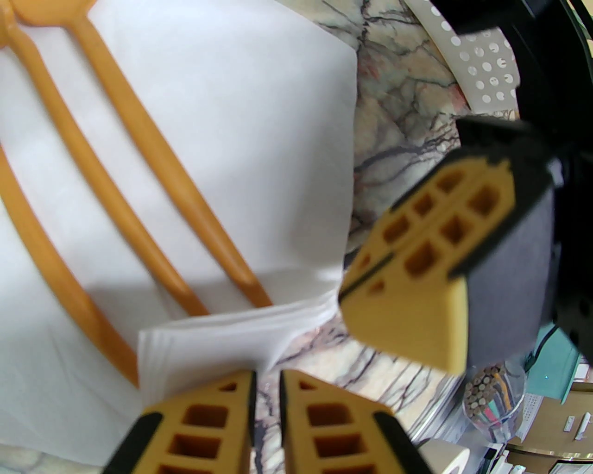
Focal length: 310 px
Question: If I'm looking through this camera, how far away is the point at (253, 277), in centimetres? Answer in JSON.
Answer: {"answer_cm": 10.4}

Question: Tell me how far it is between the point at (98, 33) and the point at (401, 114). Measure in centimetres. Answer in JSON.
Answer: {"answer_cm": 15.7}

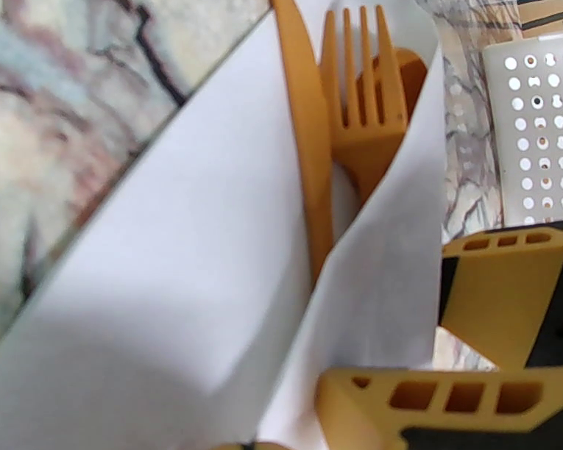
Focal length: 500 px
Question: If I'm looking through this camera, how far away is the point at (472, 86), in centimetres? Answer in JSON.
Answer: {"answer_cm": 29.1}

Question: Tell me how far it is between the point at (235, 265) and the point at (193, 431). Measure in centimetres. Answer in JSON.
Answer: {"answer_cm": 3.5}

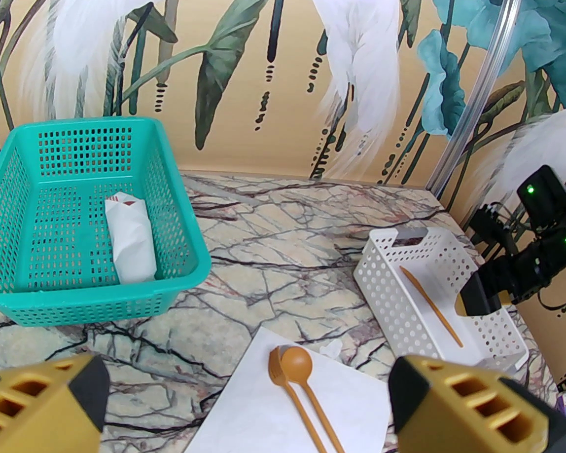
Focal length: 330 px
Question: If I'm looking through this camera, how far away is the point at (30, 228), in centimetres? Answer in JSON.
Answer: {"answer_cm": 36.8}

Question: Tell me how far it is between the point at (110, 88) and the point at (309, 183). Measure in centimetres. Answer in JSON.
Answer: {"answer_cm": 43.0}

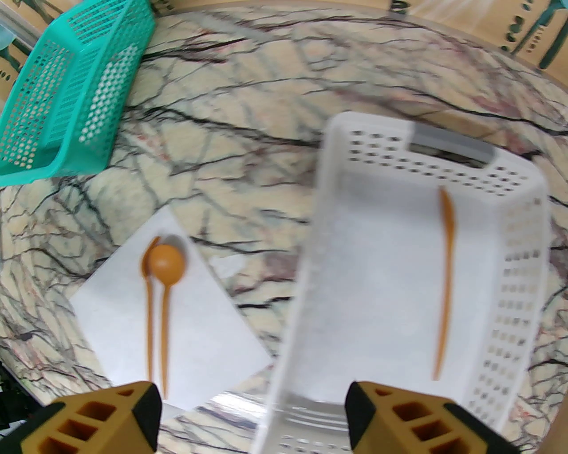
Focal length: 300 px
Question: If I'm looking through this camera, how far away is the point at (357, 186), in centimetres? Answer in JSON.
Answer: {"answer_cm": 27.3}

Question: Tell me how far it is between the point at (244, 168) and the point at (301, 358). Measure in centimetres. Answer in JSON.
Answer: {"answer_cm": 19.6}

